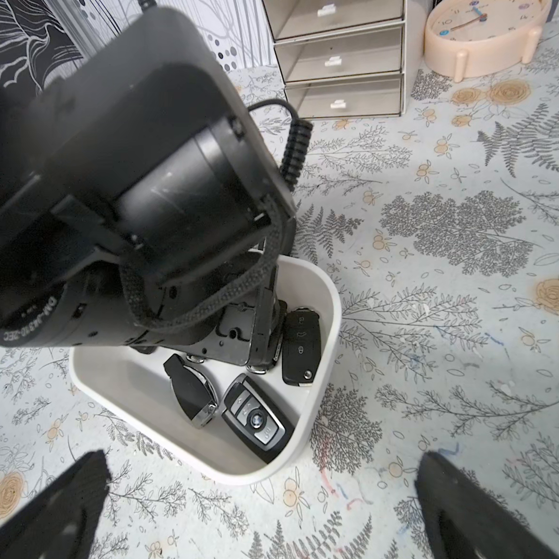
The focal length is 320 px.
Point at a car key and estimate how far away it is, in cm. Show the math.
Location: (261, 424)
Edge pixels: (236, 435), (273, 401)
Size in the image = √((273 - 236)² + (435 - 401)²) = 50 px
Physical size ≈ 3.9 cm
Depth = focal length × physical size / size in the image = 320 × 3.9 / 50 = 25.0 cm
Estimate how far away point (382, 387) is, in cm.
26.1
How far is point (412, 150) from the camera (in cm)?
36.6
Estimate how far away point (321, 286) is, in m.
0.261
